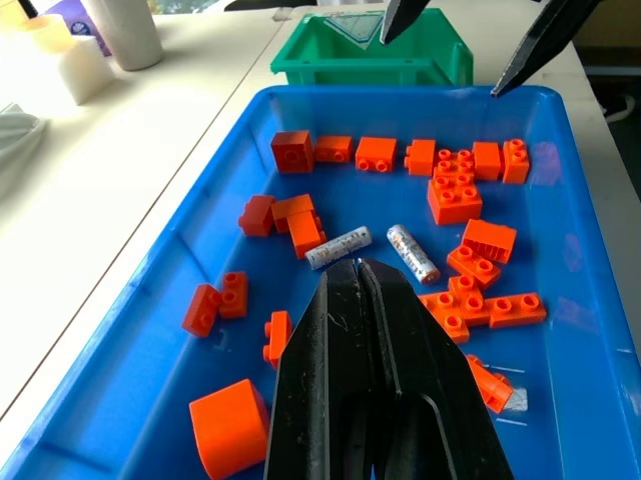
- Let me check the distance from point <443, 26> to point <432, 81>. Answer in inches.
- 4.5 in.
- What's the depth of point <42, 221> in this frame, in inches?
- 14.8 in.
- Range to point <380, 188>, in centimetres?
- 31.7 cm.
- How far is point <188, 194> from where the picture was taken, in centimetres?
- 25.6 cm.
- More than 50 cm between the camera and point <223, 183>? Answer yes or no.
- No.
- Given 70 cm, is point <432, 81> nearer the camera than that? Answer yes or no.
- Yes.
